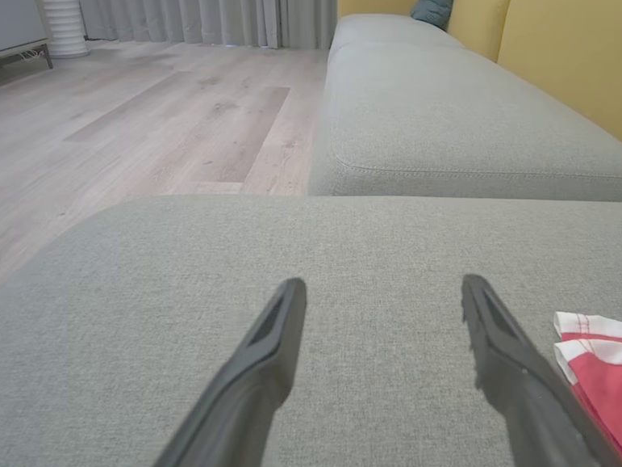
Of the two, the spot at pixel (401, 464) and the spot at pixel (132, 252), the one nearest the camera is the spot at pixel (401, 464).
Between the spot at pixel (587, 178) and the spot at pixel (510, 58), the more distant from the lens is the spot at pixel (510, 58).
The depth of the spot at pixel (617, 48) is 0.72 m.
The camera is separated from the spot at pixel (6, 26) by 2.32 m.
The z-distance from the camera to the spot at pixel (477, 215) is 0.36 m.
